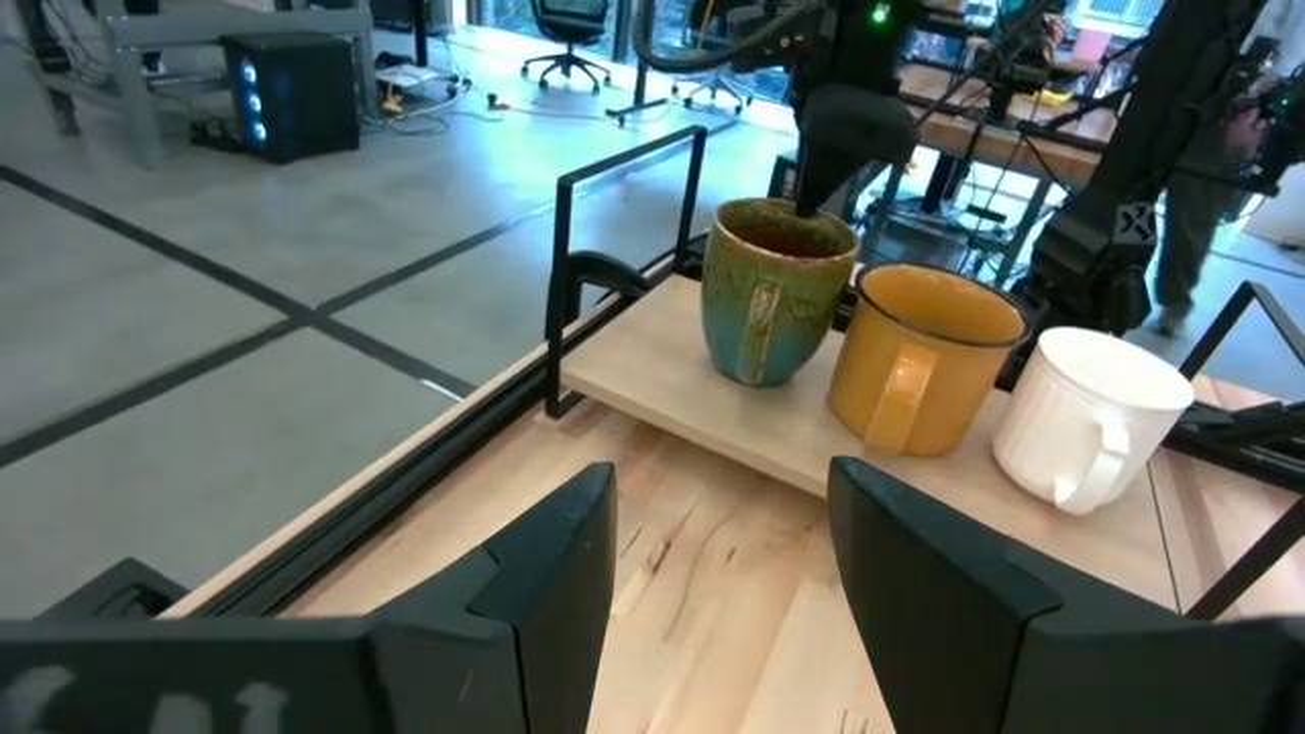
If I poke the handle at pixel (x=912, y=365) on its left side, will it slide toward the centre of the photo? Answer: no
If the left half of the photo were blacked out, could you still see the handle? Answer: yes
